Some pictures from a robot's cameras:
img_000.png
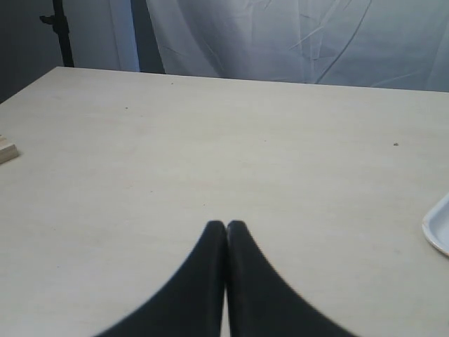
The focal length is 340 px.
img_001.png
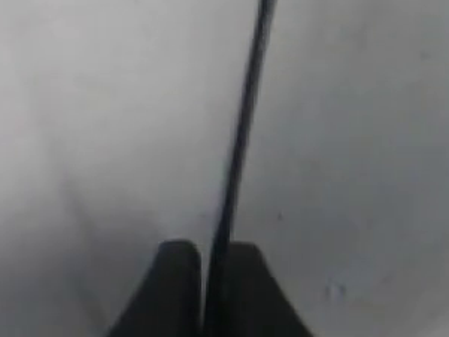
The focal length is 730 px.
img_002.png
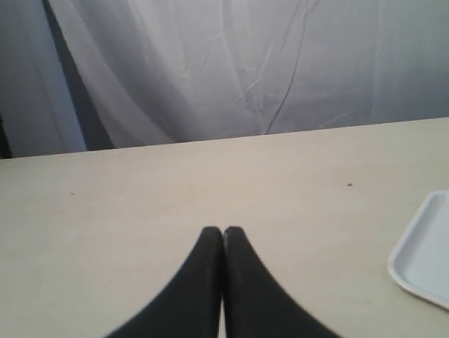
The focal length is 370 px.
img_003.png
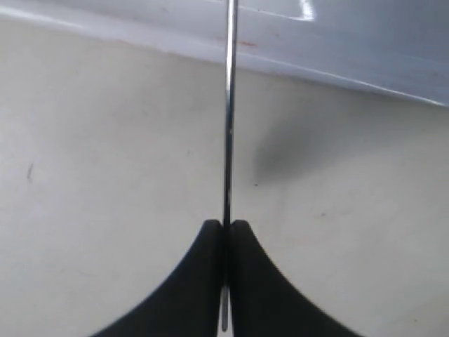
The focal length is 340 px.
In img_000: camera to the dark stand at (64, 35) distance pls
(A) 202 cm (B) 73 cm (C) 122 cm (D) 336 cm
B

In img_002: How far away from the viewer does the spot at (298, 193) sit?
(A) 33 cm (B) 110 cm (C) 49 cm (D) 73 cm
C

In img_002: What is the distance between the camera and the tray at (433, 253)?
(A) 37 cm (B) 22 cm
A

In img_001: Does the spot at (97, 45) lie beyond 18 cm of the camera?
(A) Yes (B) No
B

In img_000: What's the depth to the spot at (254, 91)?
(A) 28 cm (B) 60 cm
B

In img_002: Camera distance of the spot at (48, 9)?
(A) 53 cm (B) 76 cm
B

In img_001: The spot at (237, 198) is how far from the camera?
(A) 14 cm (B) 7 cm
A

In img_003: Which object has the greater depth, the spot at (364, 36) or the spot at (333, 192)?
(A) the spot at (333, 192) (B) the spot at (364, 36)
A

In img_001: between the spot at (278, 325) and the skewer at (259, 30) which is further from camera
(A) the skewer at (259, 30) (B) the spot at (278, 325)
A

